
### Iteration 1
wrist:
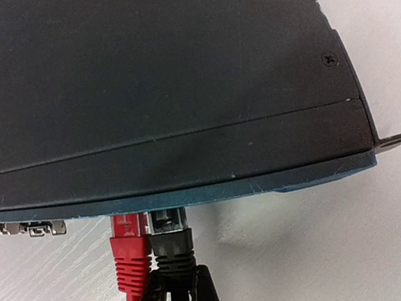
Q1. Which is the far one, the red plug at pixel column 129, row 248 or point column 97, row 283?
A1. Point column 97, row 283.

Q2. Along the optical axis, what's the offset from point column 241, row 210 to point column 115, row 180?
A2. -39 millimetres.

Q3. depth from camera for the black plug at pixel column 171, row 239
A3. 84 millimetres.


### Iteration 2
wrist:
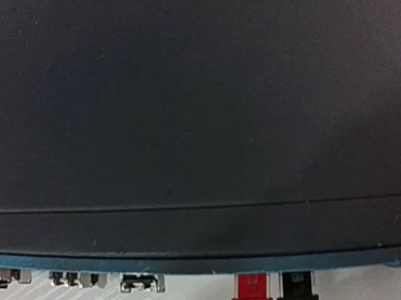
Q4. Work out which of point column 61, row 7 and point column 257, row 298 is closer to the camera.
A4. Point column 257, row 298.

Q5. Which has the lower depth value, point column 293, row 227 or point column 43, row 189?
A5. Point column 293, row 227.

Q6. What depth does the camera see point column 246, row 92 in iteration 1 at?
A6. 75 millimetres.

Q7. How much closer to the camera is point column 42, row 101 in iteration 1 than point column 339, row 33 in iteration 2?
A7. 41 millimetres.

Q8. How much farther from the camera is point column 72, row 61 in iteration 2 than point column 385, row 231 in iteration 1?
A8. 50 millimetres.

